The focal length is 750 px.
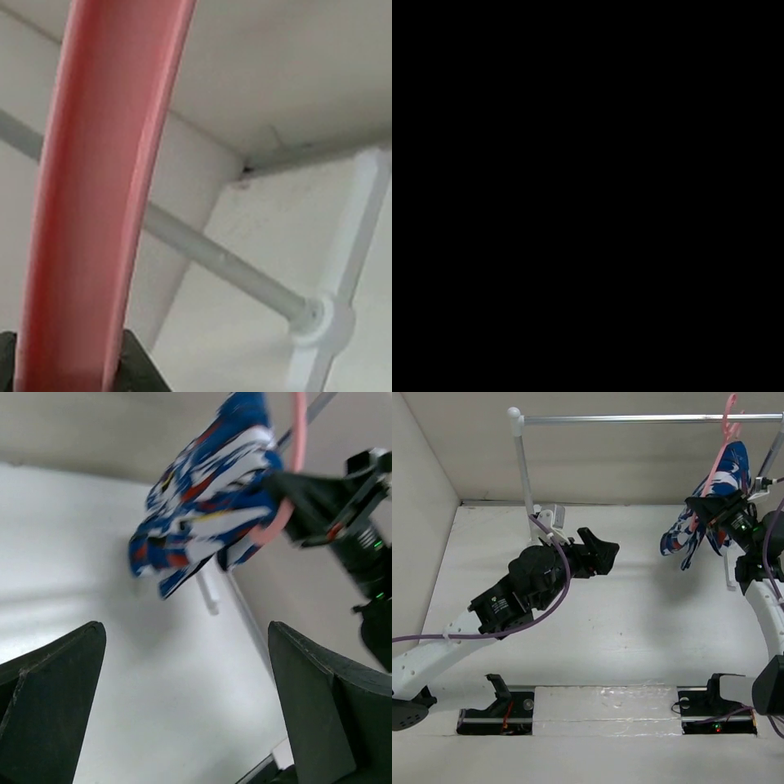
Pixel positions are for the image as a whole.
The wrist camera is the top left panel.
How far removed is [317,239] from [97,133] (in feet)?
2.395

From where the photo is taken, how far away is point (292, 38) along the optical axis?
0.758 meters

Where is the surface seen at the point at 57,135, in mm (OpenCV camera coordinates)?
(-18, -8, 98)

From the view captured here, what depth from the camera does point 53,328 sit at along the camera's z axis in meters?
0.103

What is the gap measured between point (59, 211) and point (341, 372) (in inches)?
23.97

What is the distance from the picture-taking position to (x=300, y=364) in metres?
0.691

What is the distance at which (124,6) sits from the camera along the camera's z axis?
95 millimetres

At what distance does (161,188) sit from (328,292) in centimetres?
37.2

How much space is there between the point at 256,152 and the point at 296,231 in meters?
0.207

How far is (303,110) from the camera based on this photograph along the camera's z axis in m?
0.877

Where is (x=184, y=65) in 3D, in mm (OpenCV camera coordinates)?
(-16, -154, 907)

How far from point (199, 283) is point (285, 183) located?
169 millimetres

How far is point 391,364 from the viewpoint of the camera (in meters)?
0.628

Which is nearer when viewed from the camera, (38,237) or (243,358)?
(38,237)

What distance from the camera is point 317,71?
2.602 feet

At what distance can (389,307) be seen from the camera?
0.668m

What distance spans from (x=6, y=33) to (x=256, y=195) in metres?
0.379

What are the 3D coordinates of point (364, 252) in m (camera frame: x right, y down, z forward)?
(0.157, 0.055, 0.735)

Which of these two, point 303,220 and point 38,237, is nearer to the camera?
point 38,237

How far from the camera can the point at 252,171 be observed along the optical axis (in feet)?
3.361
